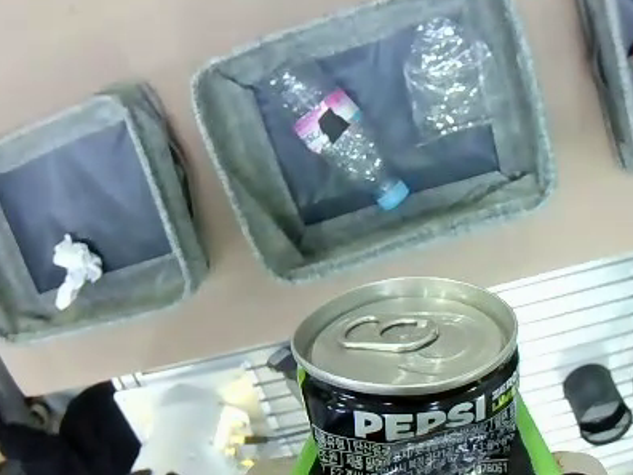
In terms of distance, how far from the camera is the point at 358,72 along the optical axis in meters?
0.543

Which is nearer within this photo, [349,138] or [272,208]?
[349,138]

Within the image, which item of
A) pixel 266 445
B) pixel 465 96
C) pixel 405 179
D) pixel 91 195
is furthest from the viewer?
pixel 266 445

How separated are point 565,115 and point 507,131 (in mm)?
64

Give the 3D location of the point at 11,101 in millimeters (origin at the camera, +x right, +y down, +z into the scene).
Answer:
(-357, -159, 600)

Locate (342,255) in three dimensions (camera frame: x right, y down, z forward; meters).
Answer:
(0.025, 0.016, 0.546)

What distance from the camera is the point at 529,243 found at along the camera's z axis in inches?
23.07

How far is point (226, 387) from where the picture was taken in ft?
2.830

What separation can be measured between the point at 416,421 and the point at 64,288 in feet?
2.026

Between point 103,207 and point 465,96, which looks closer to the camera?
point 465,96

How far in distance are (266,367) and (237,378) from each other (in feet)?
0.180

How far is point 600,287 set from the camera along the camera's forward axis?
74.3cm

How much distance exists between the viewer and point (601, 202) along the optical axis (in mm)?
559

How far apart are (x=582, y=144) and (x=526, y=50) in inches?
5.84

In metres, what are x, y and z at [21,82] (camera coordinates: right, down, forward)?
(-0.340, -0.177, 0.590)

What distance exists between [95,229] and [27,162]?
115mm

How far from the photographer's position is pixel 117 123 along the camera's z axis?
1.933 ft

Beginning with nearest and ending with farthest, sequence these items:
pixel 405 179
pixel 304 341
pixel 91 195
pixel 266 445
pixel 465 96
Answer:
pixel 304 341, pixel 465 96, pixel 405 179, pixel 91 195, pixel 266 445

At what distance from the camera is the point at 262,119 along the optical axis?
22.26 inches

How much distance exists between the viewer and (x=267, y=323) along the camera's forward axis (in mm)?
659

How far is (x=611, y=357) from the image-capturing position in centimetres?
77.6

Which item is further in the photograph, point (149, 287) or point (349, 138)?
point (149, 287)

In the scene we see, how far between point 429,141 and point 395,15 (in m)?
0.129
